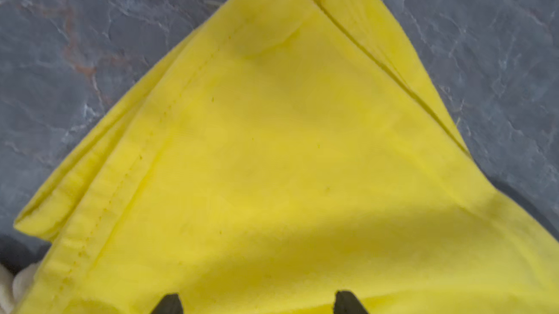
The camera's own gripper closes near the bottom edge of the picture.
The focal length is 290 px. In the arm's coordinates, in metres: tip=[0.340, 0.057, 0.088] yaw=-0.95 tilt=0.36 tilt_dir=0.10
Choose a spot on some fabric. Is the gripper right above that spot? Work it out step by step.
Fabric: pixel (278, 177)
Going straight down, the gripper lands at: (228, 223)
Offset right in the image ≈ 0.028 m
Offset up in the image ≈ 0.024 m
Image right, in the arm's axes = (cos(yaw), sin(yaw)) = (cos(-0.95), sin(-0.95)) = (0.582, -0.813)
Image up, in the arm's axes = (-sin(yaw), cos(yaw)) = (0.813, 0.582)
Move = offset right * image right + offset up * image up = 0.028 * (0.582, -0.813) + 0.024 * (0.813, 0.582) = (0.036, -0.009) m
Target = tip + move = (0.340, 0.057) + (0.036, -0.009) = (0.376, 0.048) m
Length of the move = sqrt(0.036^2 + (-0.009)^2) = 0.037 m
Lined up (within 0.02 m)? 0.037 >= 0.02, so no
